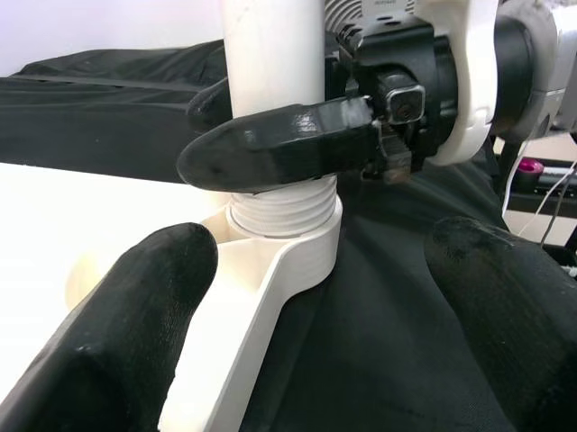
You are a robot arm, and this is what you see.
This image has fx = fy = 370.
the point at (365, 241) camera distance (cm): 20.5
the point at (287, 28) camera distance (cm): 11.7
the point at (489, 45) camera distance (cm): 11.6
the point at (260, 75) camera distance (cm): 12.4
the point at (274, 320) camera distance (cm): 16.0
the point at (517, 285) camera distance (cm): 6.6
